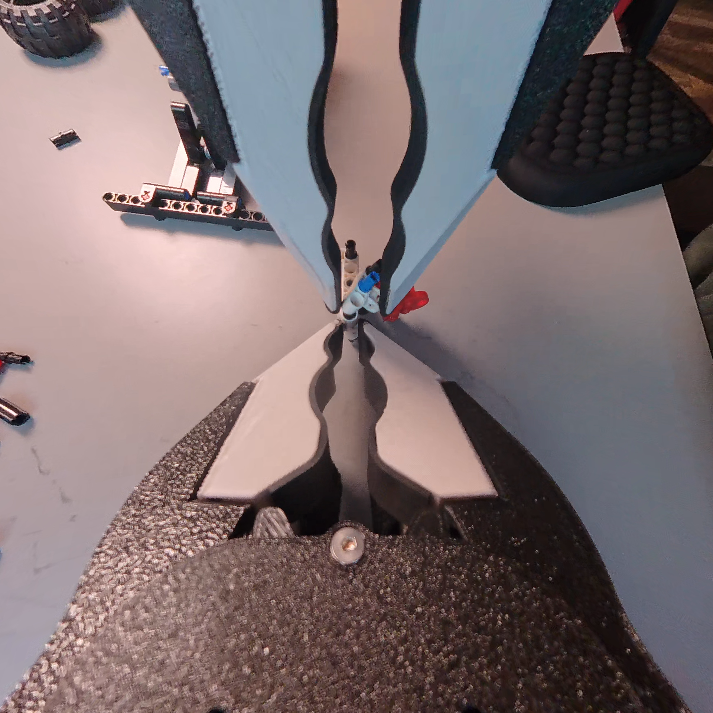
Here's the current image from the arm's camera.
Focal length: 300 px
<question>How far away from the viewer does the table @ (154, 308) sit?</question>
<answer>Close to 16.9 cm.</answer>
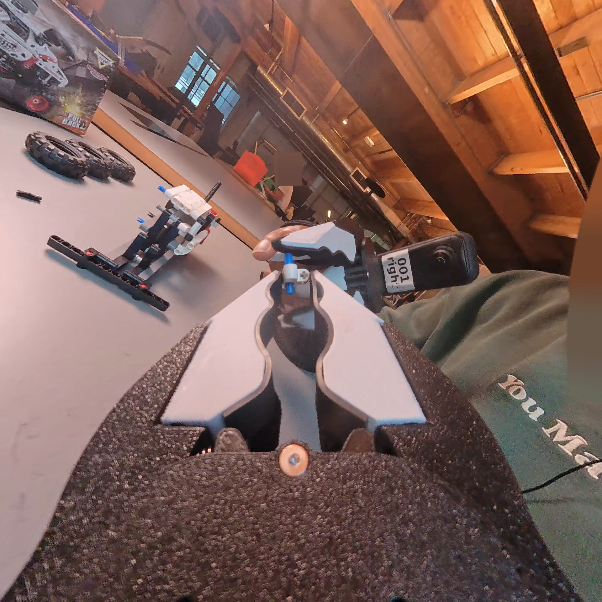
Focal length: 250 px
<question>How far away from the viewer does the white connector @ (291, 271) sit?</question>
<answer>Close to 13.6 cm.</answer>
